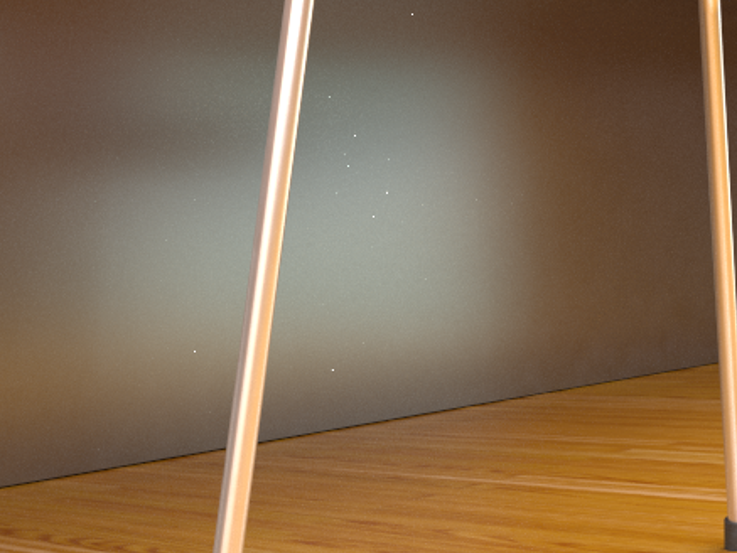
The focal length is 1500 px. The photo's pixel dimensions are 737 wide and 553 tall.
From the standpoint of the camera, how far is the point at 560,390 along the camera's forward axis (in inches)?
77.6

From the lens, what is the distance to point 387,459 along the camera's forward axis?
141 cm

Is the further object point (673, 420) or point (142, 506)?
point (673, 420)

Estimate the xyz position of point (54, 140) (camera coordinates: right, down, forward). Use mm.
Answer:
(-294, -128, 1449)

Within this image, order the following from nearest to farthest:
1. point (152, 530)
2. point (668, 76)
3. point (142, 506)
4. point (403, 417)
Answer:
1. point (152, 530)
2. point (142, 506)
3. point (403, 417)
4. point (668, 76)

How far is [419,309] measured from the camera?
70.1 inches

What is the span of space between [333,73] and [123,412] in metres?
0.46

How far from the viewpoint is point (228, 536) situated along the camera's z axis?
0.61m

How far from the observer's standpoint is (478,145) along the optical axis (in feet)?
6.12

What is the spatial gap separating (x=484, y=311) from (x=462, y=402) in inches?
4.7

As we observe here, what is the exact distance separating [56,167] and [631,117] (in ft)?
3.06

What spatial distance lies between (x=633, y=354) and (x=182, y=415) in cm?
78

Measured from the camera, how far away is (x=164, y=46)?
154 centimetres

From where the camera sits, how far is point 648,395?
1.83 m

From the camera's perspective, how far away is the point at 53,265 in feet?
4.73

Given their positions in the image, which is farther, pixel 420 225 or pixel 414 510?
pixel 420 225

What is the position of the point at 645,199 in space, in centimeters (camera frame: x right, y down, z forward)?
(39, -11, 211)

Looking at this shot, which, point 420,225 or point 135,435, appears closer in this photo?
point 135,435

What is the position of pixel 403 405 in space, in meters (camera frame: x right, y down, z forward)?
(0.04, 0.15, 1.76)

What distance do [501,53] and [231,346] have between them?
22.4 inches

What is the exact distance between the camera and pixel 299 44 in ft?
2.02

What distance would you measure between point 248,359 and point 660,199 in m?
1.60

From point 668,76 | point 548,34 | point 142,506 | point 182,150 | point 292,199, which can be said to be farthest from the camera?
point 668,76
